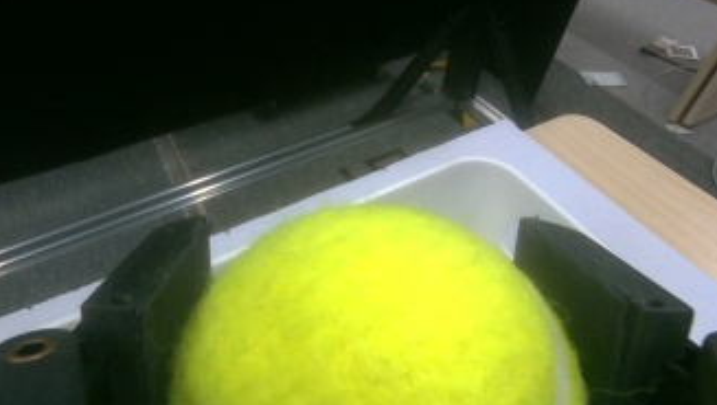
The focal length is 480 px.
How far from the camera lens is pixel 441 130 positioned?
57.09 inches

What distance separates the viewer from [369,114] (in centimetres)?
141.0

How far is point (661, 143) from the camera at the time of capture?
4.819 ft

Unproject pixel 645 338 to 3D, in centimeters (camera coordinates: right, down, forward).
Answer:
(4.1, 2.0, 7.1)

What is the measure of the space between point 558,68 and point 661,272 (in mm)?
1579

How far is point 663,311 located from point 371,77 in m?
1.59

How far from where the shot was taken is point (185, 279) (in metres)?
0.08

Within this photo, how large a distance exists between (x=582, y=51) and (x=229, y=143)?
4.377ft

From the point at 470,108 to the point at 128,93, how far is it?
0.98 metres

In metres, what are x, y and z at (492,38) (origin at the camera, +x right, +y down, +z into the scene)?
(0.358, -0.443, 1.328)

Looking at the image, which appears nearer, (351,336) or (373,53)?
(351,336)

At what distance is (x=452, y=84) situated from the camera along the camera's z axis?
1476mm

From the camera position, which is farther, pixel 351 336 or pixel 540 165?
pixel 540 165

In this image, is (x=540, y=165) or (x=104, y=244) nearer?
(x=540, y=165)

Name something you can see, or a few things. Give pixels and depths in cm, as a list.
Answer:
- white tray (468, 187): 23.7 cm

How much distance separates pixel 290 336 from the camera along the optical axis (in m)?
0.07

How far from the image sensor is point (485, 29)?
1329 millimetres

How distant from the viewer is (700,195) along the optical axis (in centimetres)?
39.4
